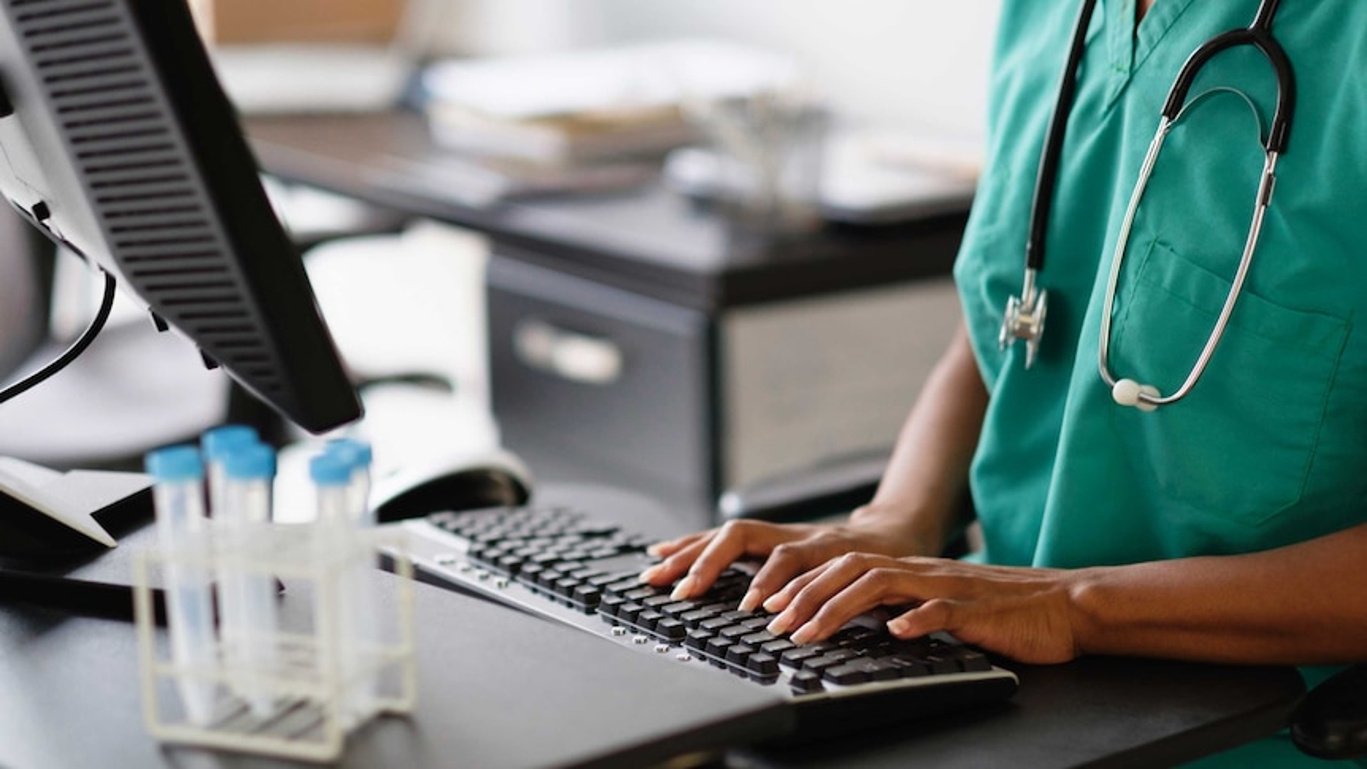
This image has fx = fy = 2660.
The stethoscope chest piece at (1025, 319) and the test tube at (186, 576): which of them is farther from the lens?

The stethoscope chest piece is deeper.

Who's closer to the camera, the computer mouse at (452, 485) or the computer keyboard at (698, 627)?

The computer keyboard, by the look of it.

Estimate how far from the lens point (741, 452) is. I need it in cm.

About 233cm from the camera.

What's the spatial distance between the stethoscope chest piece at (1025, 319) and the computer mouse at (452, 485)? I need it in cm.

Estimated: 39cm.

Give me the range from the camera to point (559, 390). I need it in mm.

2494mm, roughly.

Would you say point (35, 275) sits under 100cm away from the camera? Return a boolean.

False

